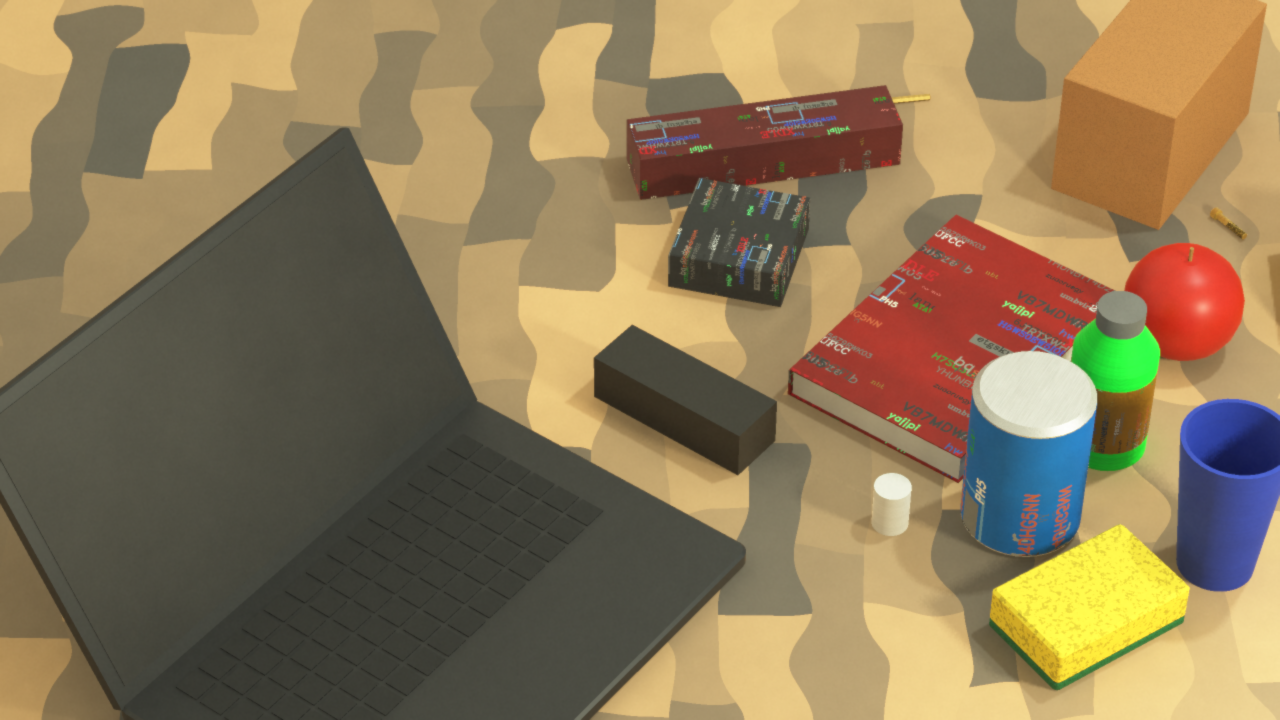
- depth reading for the box at pixel x=739, y=242: 2.13 m
- depth reading for the block at pixel x=685, y=399: 2.02 m
- depth reading for the bolt at pixel x=1227, y=222: 2.19 m
- depth reading for the surface at x=526, y=466: 2.01 m
